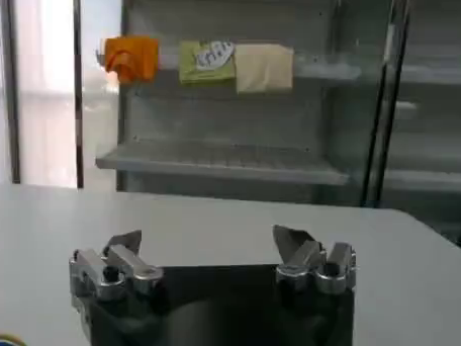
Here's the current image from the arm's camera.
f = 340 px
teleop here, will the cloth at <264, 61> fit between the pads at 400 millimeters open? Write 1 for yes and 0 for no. 1
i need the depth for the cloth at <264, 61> Approximately 1.111 meters
